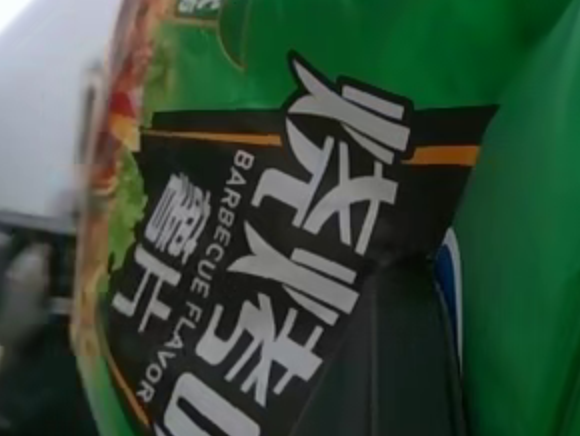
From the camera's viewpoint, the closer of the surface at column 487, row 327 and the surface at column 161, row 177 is the surface at column 487, row 327.
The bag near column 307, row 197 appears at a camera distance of 0.113 m.
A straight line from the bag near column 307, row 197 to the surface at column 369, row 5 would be 0.028 m long.
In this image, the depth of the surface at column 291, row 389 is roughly 0.107 m.
